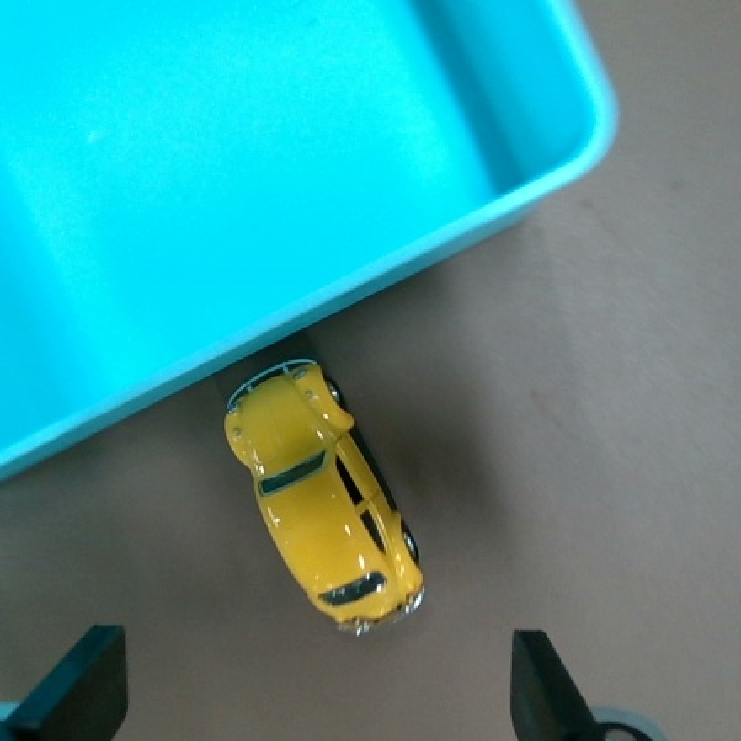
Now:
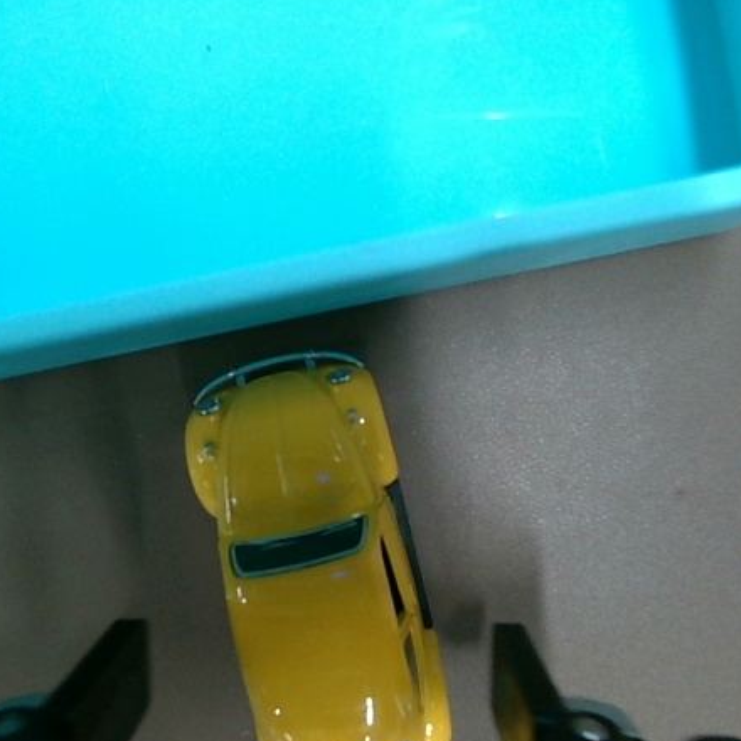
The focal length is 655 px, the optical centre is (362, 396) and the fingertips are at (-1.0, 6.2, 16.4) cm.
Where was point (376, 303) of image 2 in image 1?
[309, 327]
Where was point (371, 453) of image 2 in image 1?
[322, 414]
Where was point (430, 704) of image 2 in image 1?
[393, 551]
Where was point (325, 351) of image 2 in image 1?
[293, 359]
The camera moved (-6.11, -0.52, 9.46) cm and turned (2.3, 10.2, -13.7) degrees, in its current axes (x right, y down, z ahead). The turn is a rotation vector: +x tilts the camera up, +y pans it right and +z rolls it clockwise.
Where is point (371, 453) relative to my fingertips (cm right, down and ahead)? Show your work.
In image 1: (322, 414)
Lens distortion: small
Corrected for the turn = (322, 414) rotated by (-2.3, -10.2, 13.7) degrees = (197, 417)
Disparity in x = 197 - 371 = -174 px
Pixels from centre = 197 - 362 = -165 px
Depth = (focal length * move right - pixels from centre * move ahead) / disparity = (655 * (-6.11) - (-165) * 9.46) / (-174) = (-4002.05 - (-1560.9)) / (-174) = -2441.15 / (-174) = 14.0 cm
Right of the camera = (x - centre x) * depth / focal length = (371 - 362) * 14.0 / 655 = 0.2 cm
Down from the camera = (y - centre y) * depth / focal length = (453 - 396) * 14.0 / 655 = 1.2 cm
Offset = (right, down, depth) - fingertips = (0.2, 1.2, 14.0) - (-1.0, 6.2, 16.4) = (1.2, -5.0, -2.4) cm
Between the fingers? no
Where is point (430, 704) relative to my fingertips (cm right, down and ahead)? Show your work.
In image 1: (393, 551)
Lens distortion: small
Corrected for the turn = (393, 551) rotated by (-2.3, -10.2, 13.7) degrees = (235, 570)
Disparity in x = 235 - 430 = -195 px
Pixels from centre = 235 - 362 = -127 px
Depth = (focal length * move right - pixels from centre * move ahead) / disparity = (655 * (-6.11) - (-127) * 9.46) / (-195) = (-4002.05 - (-1201.42)) / (-195) = -2800.63 / (-195) = 14.4 cm
Right of the camera = (x - centre x) * depth / focal length = (430 - 362) * 14.4 / 655 = 1.5 cm
Down from the camera = (y - centre y) * depth / focal length = (704 - 396) * 14.4 / 655 = 6.8 cm
Offset = (right, down, depth) - fingertips = (1.5, 6.8, 14.4) - (-1.0, 6.2, 16.4) = (2.5, 0.6, -2.0) cm
Between the fingers? maybe
